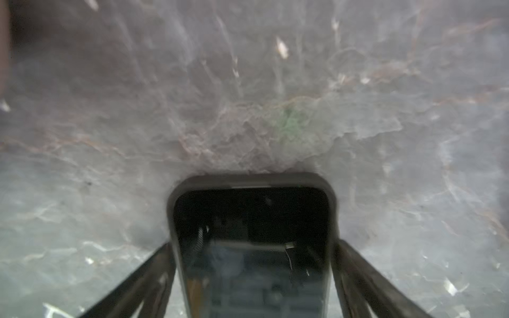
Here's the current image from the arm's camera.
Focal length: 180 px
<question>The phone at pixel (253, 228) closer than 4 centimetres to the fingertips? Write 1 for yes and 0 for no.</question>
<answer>1</answer>
